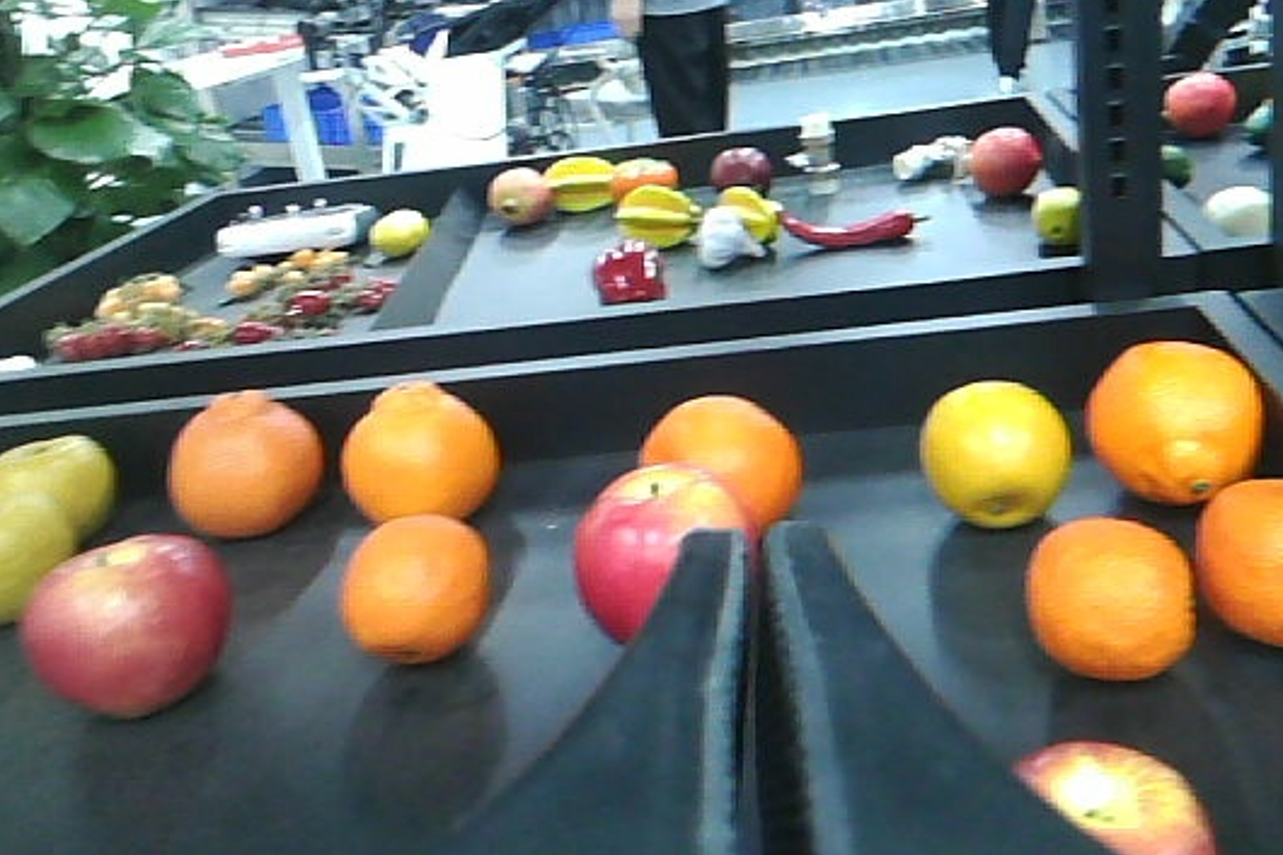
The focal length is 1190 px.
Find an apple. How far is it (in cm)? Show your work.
Location: (124, 626)
Opposite edges: (101, 548), (161, 707)
Apparent size = √((161 − 101)² + (707 − 548)²) = 170 px
True size ≈ 8.9 cm
Depth = focal length × true size ÷ apparent size = 1190 × 8.9 ÷ 170 = 62.3 cm
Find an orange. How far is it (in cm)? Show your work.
Location: (1279, 546)
Opposite edges: (1281, 480), (1281, 645)
Apparent size = 645 − 480 = 165 px
True size ≈ 7.5 cm
Depth = focal length × true size ÷ apparent size = 1190 × 7.5 ÷ 165 = 54.1 cm
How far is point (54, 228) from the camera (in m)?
2.17
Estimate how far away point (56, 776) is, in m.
0.60
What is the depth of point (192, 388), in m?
0.99
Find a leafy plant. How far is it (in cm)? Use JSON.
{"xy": [98, 141], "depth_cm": 219.0}
